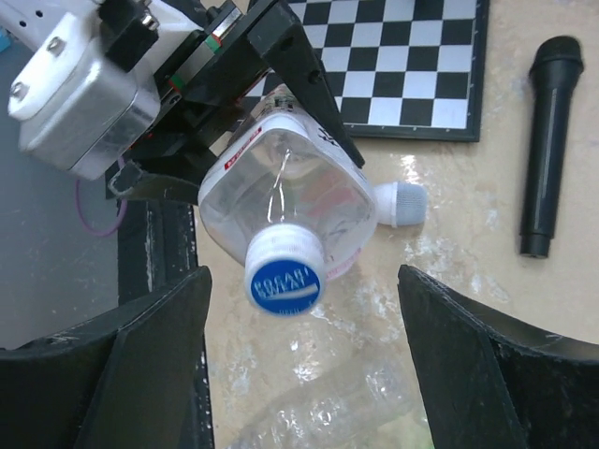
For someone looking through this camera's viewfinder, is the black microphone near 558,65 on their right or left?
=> Right.
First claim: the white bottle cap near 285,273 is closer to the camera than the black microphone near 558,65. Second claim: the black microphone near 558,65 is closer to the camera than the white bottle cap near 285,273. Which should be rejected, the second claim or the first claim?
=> The second claim.
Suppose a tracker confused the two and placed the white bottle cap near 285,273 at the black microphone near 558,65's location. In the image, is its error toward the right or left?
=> Right.
